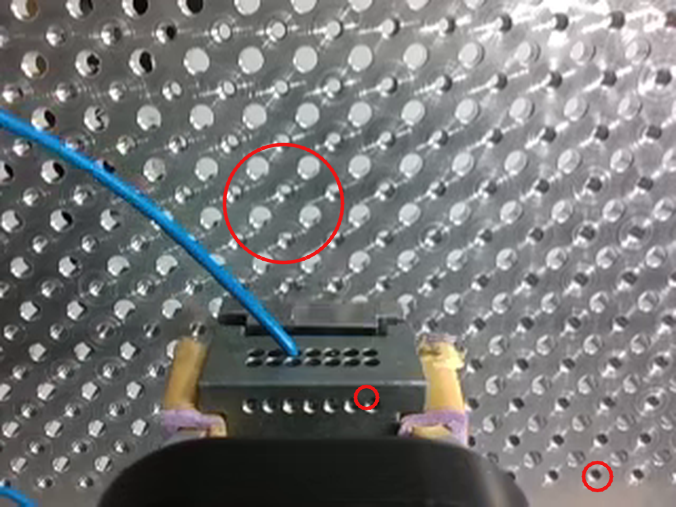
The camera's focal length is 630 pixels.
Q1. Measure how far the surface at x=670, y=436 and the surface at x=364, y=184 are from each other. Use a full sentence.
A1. A straight line from the surface at x=670, y=436 to the surface at x=364, y=184 would be 7.6 in long.

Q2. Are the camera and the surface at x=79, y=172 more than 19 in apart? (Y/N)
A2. N

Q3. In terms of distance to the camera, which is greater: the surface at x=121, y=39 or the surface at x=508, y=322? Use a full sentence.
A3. Seen from the camera, of the surface at x=121, y=39 and the surface at x=508, y=322 the further one is the surface at x=508, y=322.

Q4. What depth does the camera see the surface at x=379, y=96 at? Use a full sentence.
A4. The distance between the lens and the surface at x=379, y=96 is 10.0 in.

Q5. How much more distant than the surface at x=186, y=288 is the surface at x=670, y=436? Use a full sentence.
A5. The depth of the surface at x=670, y=436 minus the depth of the surface at x=186, y=288 comes out to 1.6 in.

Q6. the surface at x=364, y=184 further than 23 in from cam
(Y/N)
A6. N

